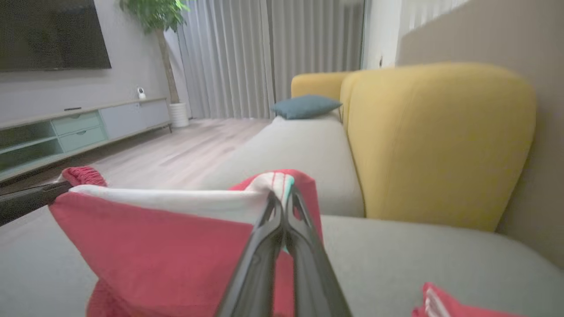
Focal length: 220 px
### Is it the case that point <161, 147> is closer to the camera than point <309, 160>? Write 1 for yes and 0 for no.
0

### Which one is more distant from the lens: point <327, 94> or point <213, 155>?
point <327, 94>

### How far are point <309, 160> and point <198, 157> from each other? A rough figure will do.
approx. 152 cm

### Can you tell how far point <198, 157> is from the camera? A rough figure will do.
approx. 205 cm

